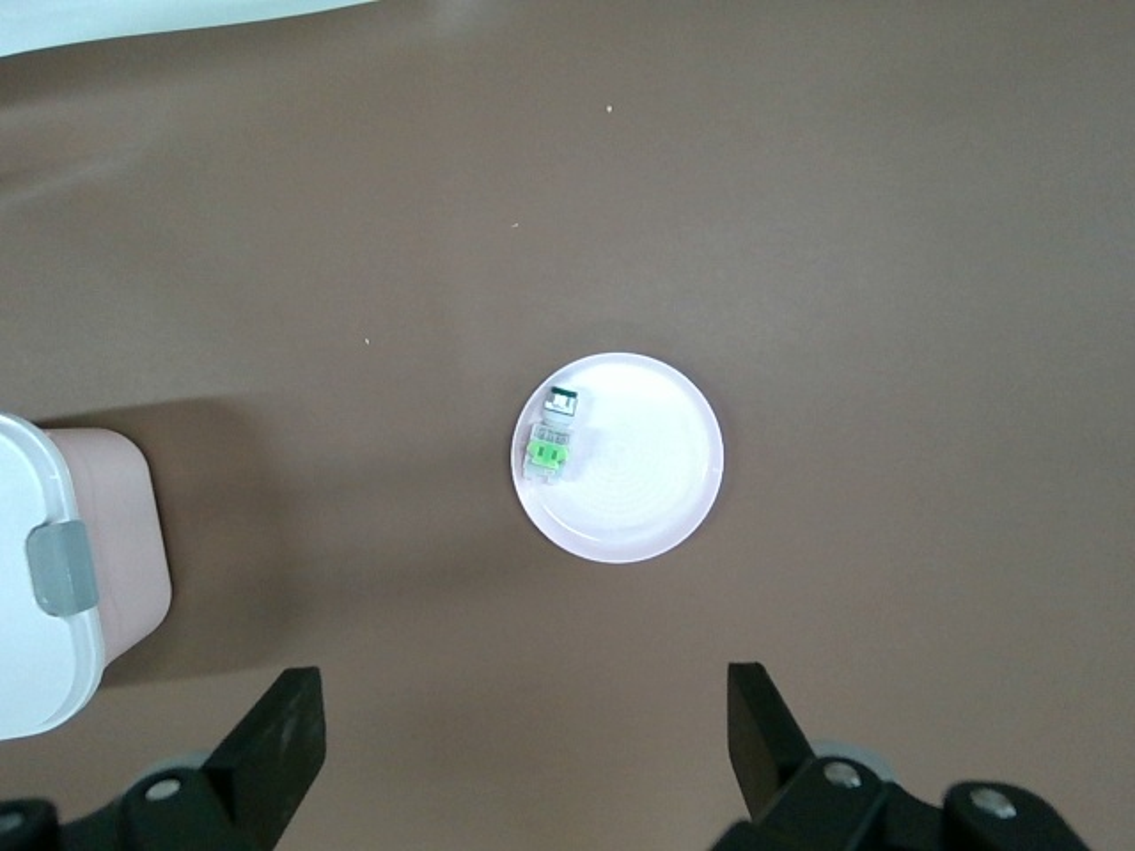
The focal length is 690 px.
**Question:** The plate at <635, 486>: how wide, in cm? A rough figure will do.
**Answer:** It's about 19 cm across.

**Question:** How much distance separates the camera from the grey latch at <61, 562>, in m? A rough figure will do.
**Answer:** 0.48 m.

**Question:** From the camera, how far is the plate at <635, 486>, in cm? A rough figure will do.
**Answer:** The depth is 62 cm.

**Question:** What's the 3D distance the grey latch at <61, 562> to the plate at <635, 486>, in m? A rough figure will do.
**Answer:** Somewhere around 0.44 m.

